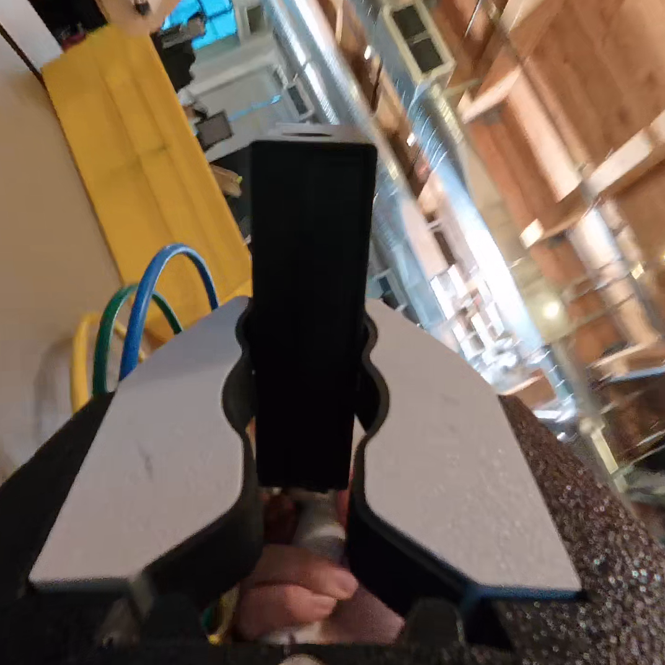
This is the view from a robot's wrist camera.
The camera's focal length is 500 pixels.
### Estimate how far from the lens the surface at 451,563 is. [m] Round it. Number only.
0.06

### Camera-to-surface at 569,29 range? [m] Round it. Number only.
3.58

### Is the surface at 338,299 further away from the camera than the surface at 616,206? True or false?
False

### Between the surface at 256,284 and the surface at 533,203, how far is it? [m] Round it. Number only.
5.02

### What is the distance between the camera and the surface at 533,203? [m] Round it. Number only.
4.65

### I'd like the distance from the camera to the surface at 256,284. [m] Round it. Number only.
0.10

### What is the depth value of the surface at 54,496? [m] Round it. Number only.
0.07

